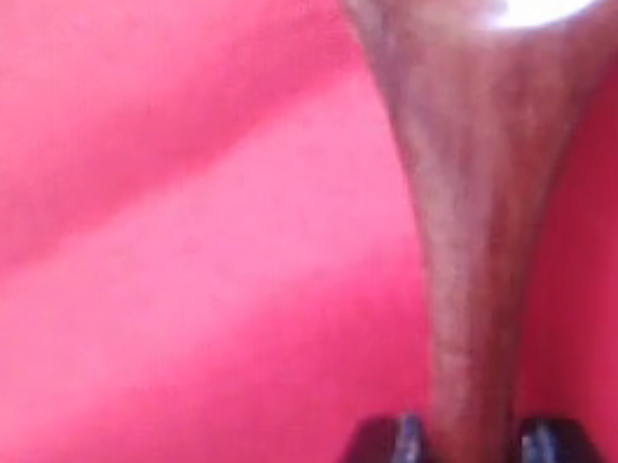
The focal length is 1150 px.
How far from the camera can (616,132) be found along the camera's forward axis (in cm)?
11.2

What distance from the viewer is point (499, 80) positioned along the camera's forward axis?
0.09 m

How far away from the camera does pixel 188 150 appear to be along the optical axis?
0.12m

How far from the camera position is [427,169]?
0.322 feet

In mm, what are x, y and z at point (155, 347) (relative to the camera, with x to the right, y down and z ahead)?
(-16, 13, 130)

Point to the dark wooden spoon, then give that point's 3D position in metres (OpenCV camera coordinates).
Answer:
(485, 40), at (0.014, -0.015, 0.090)

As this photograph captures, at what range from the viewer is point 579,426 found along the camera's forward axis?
0.11 m

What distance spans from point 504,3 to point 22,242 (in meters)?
0.06

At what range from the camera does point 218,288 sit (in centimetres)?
12.7

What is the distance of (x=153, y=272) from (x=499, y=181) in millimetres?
46

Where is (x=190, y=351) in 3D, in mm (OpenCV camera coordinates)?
(-13, 13, 129)

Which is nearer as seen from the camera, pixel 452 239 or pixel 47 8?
pixel 452 239

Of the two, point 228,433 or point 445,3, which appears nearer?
point 445,3

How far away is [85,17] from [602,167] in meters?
0.06

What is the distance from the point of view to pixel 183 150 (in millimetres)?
123

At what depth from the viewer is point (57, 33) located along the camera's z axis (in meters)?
0.12

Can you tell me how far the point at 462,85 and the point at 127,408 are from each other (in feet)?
0.20
